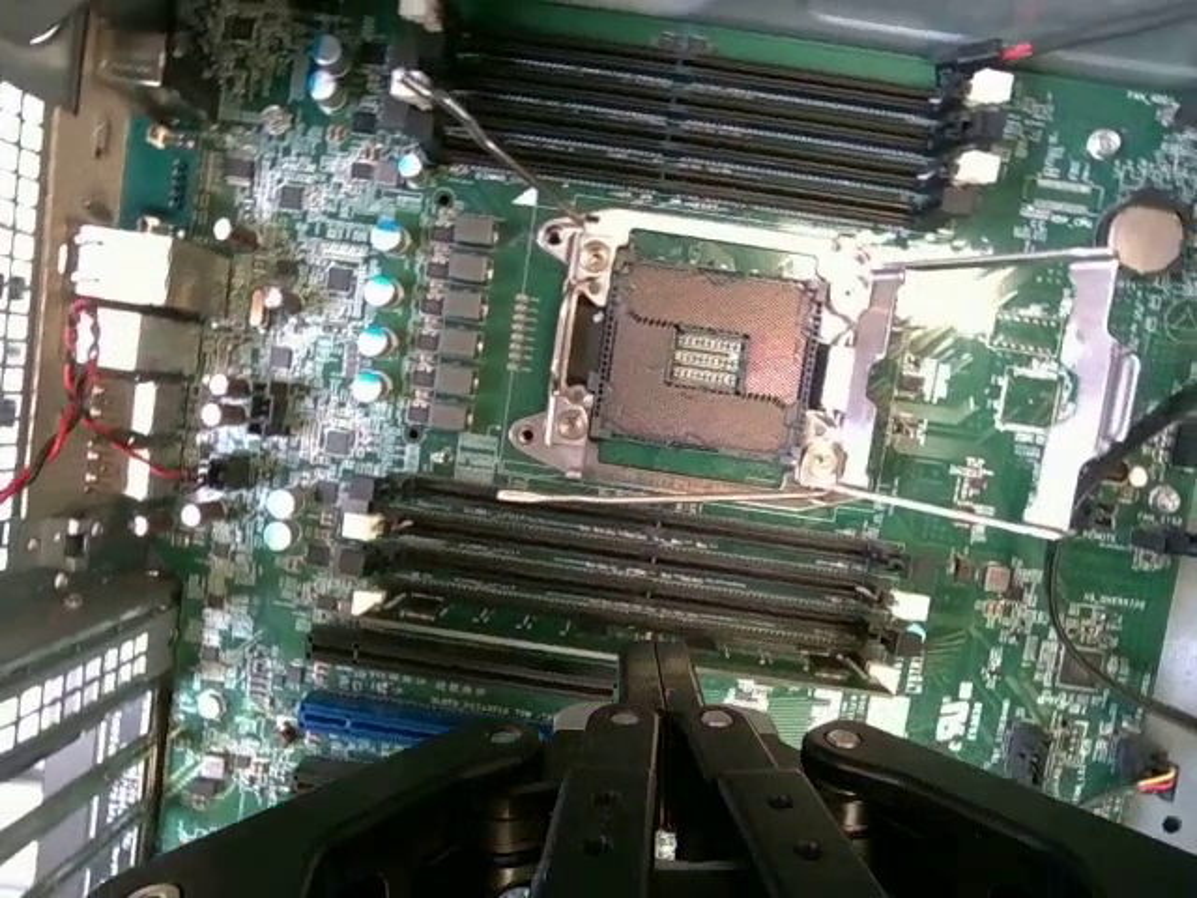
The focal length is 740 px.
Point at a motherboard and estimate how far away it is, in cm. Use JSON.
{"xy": [820, 341], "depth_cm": 20.5}
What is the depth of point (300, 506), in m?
0.210
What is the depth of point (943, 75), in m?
0.195
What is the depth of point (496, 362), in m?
0.209
